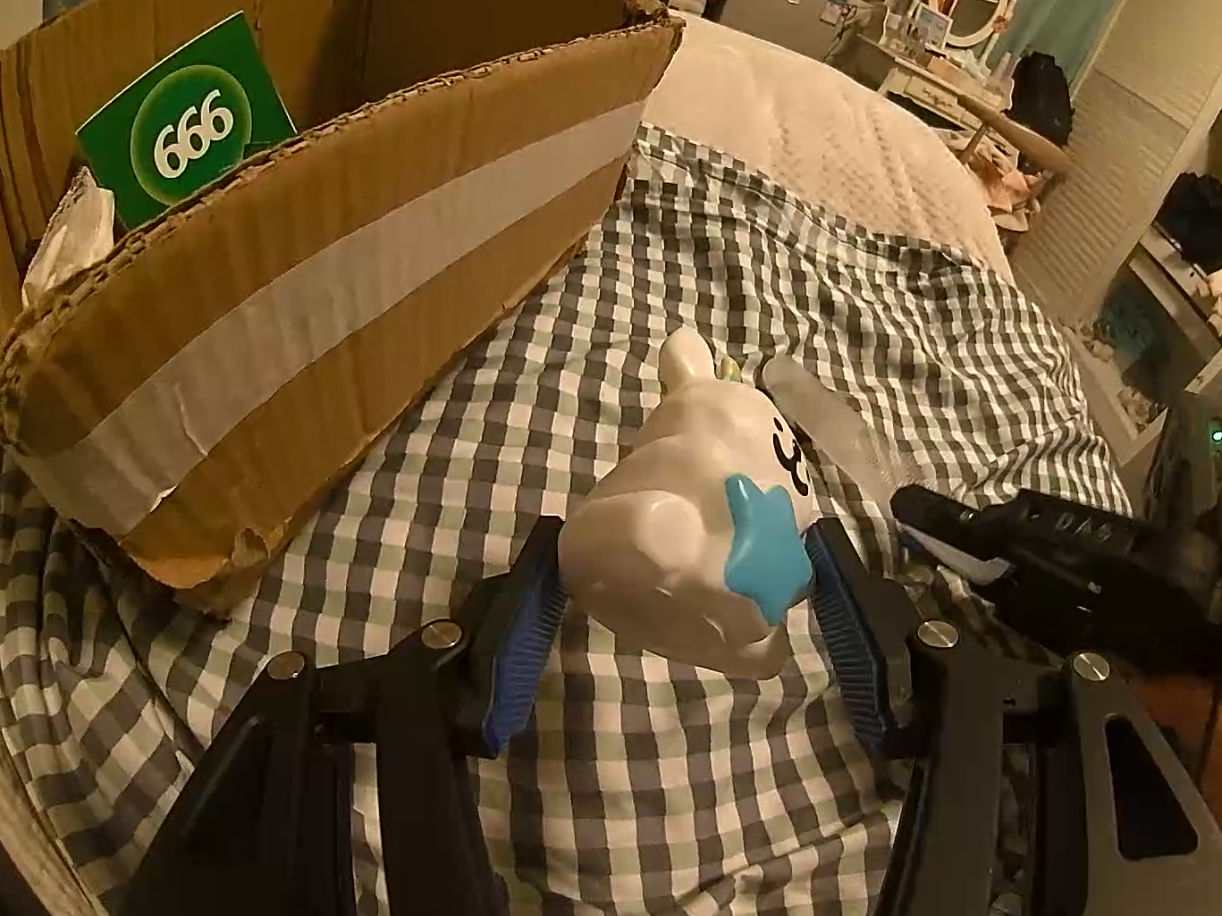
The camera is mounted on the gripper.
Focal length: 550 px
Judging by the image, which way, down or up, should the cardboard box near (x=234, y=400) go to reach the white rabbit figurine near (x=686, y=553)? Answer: down
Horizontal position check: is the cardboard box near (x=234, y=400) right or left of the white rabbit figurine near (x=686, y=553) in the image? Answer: left
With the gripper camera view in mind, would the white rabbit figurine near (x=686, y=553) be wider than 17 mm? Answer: yes
